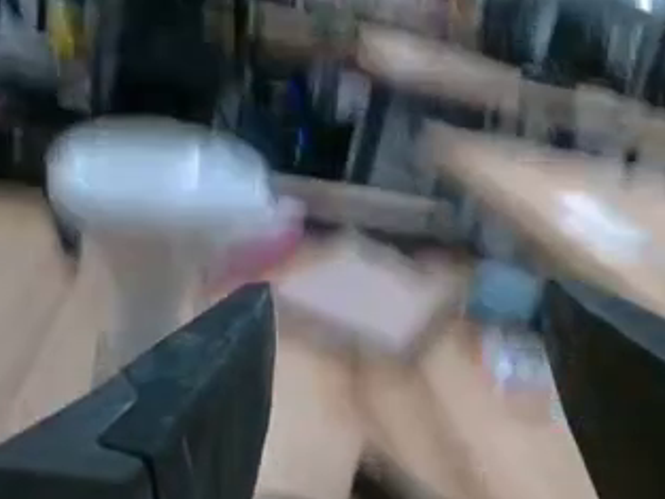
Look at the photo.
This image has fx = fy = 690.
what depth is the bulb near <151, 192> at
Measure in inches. 10.7 inches.
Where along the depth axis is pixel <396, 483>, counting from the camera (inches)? 14.9 inches.
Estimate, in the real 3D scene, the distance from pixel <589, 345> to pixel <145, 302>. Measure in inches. 9.3 inches.
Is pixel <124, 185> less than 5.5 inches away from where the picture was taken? No.
